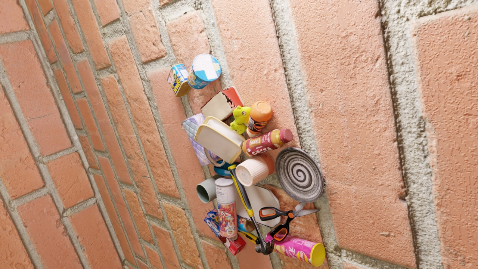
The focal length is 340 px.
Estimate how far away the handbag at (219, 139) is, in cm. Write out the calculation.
Endpoints: (199, 125), (241, 152)
Real span ≈ 17.2 cm
Span in the image = √((241 − 199)² + (152 − 125)²) = 50 px
Depth = focal length × real span ÷ span in the image = 340 × 17.2 ÷ 50 = 117.0 cm
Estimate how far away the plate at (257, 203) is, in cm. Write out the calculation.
Endpoints: (235, 205), (279, 205)
Real span ≈ 15.9 cm
Span in the image = 279 − 235 = 44 px
Depth = focal length × real span ÷ span in the image = 340 × 15.9 ÷ 44 = 122.9 cm
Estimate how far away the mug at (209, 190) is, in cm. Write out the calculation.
Endpoints: (196, 191), (222, 176)
Real span ≈ 12.1 cm
Span in the image = √((222 − 196)² + (191 − 176)²) = 30 px
Depth = focal length × real span ÷ span in the image = 340 × 12.1 ÷ 30 = 137.1 cm
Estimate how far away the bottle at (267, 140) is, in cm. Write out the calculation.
Endpoints: (242, 151), (292, 133)
Real span ≈ 16.3 cm
Span in the image = √((292 − 242)² + (151 − 133)²) = 53 px
Depth = focal length × real span ÷ span in the image = 340 × 16.3 ÷ 53 = 104.6 cm
